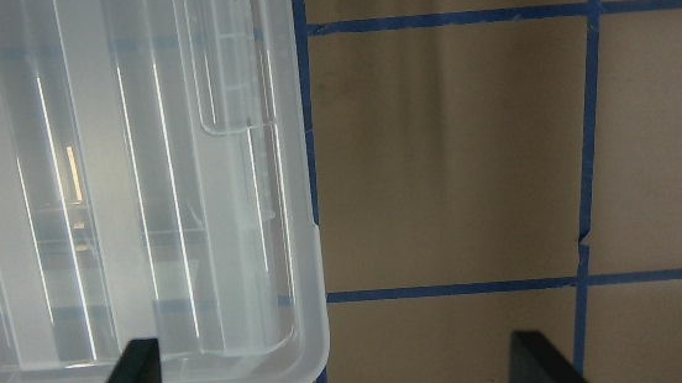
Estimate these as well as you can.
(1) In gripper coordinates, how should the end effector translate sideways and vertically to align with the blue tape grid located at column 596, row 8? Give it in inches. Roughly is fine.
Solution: 9 inches to the right and 5 inches up
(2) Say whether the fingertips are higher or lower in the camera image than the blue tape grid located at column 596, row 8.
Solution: lower
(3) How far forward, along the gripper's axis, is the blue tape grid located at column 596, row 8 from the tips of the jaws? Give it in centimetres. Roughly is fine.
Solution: 32 centimetres
